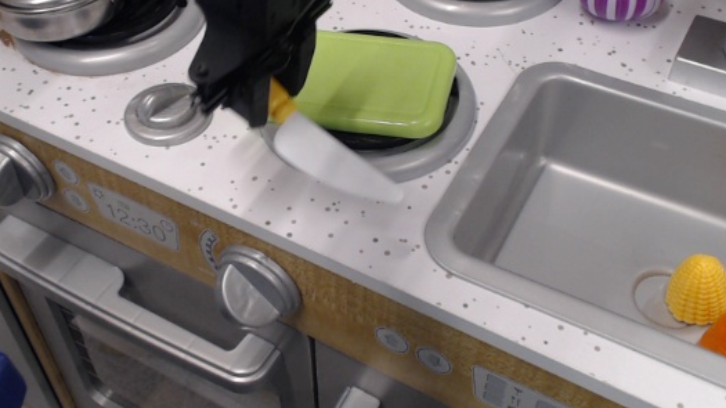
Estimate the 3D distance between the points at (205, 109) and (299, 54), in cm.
6.6
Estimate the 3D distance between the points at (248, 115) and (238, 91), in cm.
1.9
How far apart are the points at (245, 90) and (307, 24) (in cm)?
4.9
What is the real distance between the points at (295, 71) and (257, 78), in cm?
4.9
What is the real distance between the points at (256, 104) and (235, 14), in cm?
4.9
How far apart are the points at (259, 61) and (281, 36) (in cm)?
2.2
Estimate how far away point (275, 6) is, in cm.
38.7
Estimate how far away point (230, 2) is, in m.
0.395
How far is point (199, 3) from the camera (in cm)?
41.1
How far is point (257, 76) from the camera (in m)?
0.409
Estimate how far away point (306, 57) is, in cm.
44.4
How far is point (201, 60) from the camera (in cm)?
39.1
